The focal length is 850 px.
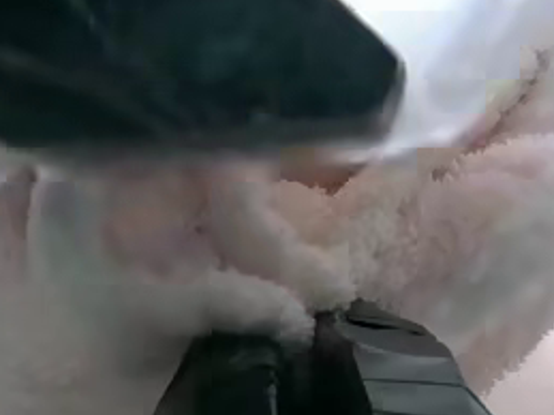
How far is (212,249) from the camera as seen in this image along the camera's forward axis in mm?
77

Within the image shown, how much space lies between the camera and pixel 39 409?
0.299 ft

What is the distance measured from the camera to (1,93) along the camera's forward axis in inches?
2.40

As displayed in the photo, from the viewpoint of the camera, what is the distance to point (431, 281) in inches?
3.97

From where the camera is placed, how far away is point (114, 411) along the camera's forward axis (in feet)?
0.296

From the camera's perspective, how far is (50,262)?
0.258 feet

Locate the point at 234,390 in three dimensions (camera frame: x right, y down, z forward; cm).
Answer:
(-0.4, 1.5, 6.9)

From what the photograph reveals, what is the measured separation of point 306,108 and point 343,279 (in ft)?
0.079

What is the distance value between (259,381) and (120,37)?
3.0 cm

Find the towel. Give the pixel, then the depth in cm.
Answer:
(426,240), 9.9 cm

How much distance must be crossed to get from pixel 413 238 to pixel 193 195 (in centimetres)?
3.2

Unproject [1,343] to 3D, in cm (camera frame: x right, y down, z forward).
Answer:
(-3.0, 1.5, 8.8)

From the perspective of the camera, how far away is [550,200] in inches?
4.03

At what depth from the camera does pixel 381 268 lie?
0.310 feet

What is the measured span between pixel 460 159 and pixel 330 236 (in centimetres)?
2.2
